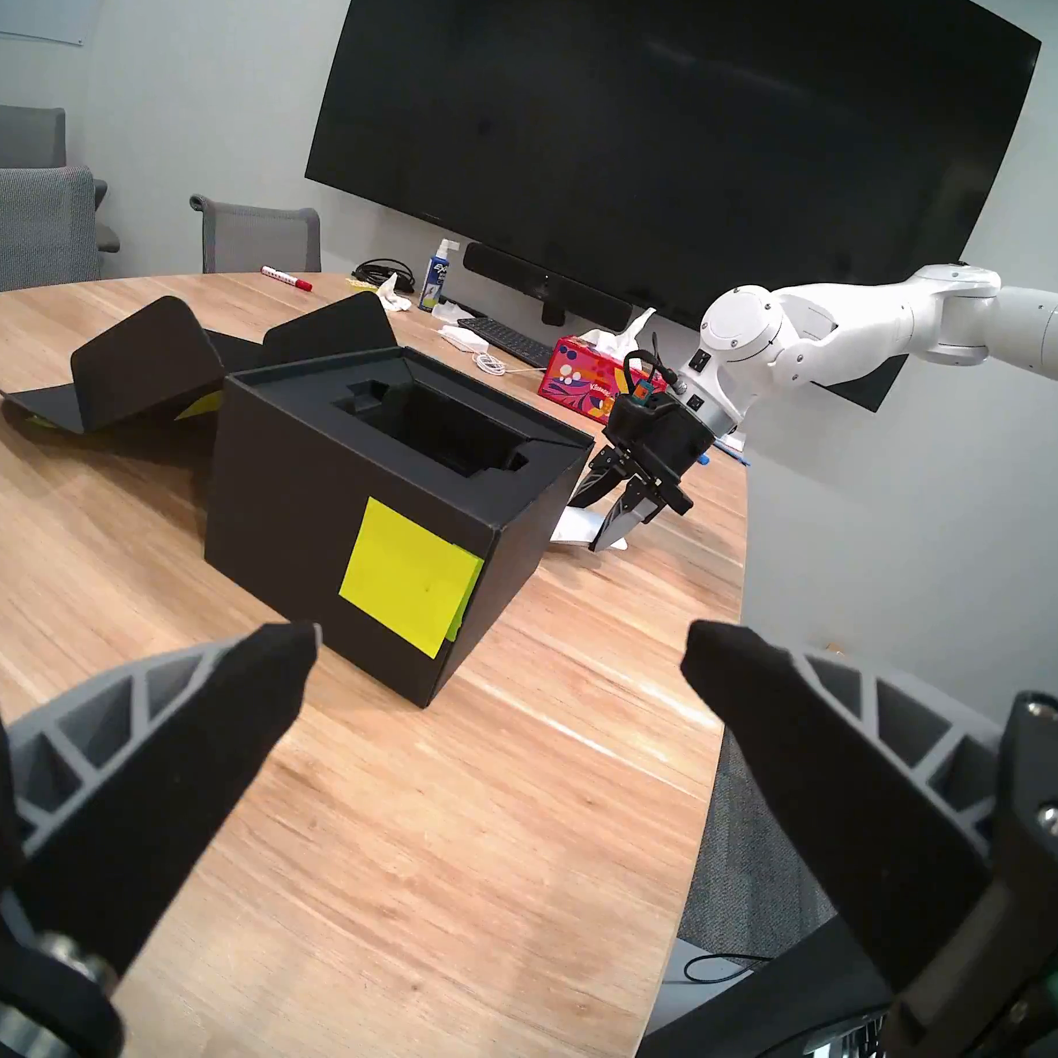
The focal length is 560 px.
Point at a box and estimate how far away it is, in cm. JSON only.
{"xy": [386, 495], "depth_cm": 33.7}
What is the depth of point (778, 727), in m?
0.08
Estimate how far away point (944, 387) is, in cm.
126.6
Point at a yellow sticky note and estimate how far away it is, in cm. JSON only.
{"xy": [411, 578], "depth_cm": 35.3}
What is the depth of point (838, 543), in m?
1.49
